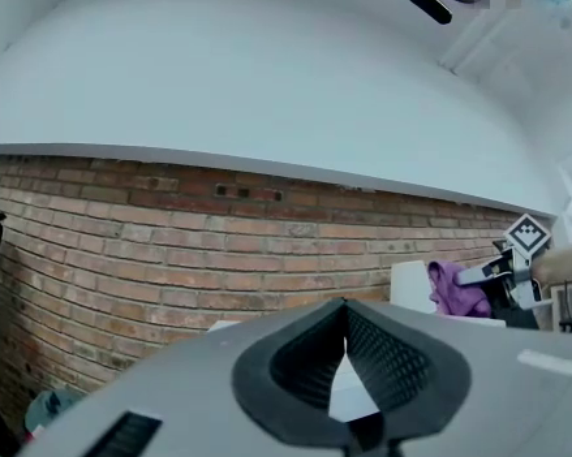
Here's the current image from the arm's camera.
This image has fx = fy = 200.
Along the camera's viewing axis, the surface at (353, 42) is 0.839 m out.
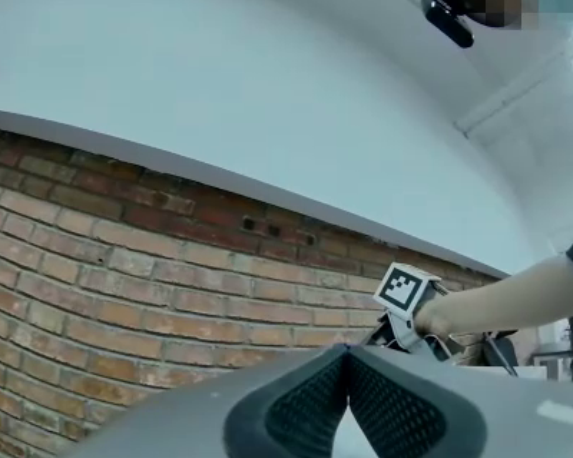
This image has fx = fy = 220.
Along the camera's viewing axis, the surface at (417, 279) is 0.259 m out.
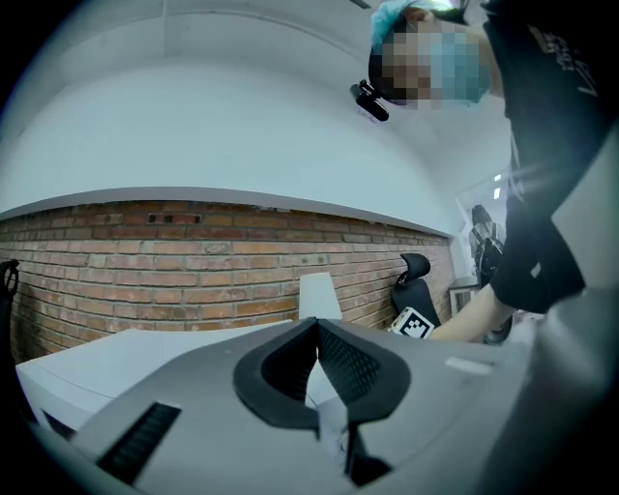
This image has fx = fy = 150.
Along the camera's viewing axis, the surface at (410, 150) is 1.831 m out.
